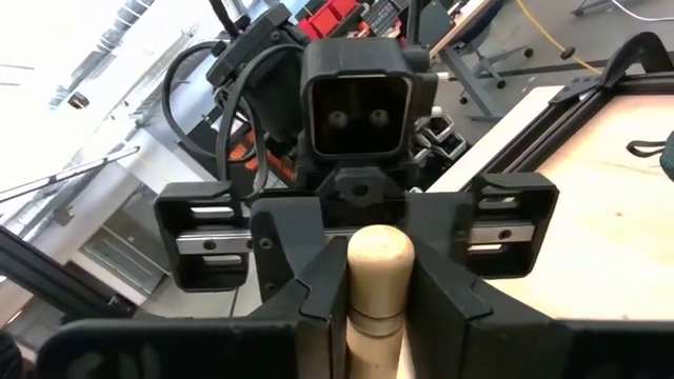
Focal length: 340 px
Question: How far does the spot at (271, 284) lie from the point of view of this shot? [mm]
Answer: 155 mm

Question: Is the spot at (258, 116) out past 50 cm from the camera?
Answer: No

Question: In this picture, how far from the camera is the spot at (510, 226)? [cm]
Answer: 16 cm

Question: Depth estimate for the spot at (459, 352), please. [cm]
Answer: 6 cm

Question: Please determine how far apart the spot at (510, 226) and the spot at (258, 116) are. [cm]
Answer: 16 cm

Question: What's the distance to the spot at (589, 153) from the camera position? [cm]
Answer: 44 cm

